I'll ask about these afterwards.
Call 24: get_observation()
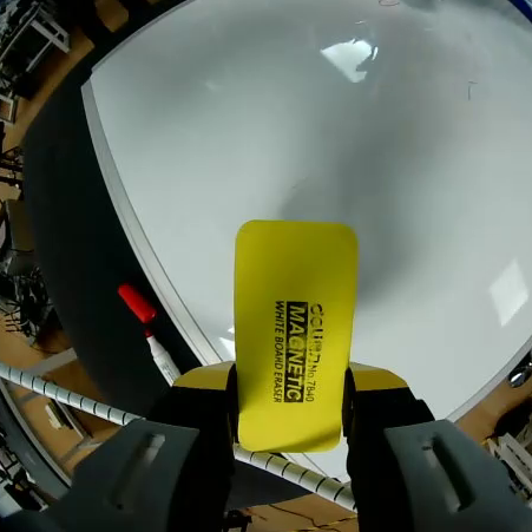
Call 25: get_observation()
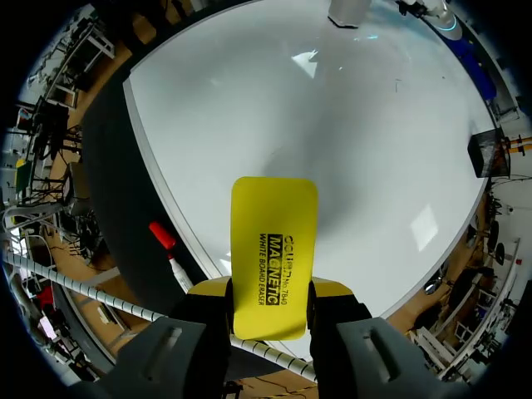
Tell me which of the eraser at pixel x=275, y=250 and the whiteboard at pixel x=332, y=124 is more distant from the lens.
whiteboard

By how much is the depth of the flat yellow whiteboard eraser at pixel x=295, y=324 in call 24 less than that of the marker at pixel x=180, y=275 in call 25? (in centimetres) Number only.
9.0

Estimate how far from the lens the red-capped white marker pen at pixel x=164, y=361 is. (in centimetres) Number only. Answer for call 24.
17.9

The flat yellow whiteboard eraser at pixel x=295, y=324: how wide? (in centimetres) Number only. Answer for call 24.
4.5

